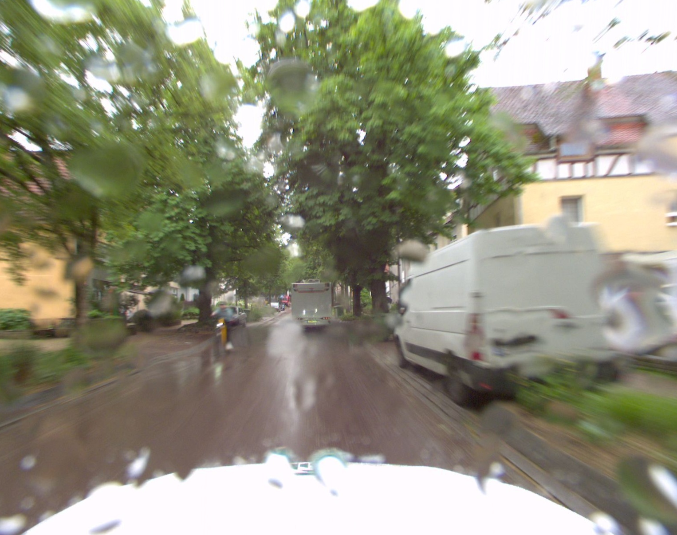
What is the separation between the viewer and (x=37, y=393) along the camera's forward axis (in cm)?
648

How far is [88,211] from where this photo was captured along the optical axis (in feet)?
35.8

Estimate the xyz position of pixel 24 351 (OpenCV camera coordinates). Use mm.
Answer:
(-5358, 1401, 6801)

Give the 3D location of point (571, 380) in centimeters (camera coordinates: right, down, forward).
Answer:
(277, 136, 535)

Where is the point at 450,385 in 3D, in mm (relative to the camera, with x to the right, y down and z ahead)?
(1692, 1802, 6662)

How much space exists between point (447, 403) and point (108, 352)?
7801 mm

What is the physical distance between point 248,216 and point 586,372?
2241 centimetres

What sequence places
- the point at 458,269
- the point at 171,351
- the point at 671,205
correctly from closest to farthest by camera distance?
1. the point at 458,269
2. the point at 171,351
3. the point at 671,205

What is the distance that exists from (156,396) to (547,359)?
5980 millimetres

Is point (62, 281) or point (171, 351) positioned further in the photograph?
point (62, 281)

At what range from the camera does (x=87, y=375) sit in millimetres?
8058

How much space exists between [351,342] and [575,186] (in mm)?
10170

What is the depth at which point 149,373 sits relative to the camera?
925 centimetres

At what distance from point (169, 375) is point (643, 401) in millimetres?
8182

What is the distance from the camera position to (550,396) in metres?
4.97

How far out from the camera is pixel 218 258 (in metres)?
23.8

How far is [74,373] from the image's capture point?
25.8ft

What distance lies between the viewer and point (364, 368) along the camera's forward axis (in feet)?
31.9

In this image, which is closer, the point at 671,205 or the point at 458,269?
the point at 458,269

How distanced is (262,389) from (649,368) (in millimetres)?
7163

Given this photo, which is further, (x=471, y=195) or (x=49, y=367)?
(x=471, y=195)

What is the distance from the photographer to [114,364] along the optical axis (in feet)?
31.0

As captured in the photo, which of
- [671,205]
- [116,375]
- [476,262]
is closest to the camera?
[476,262]
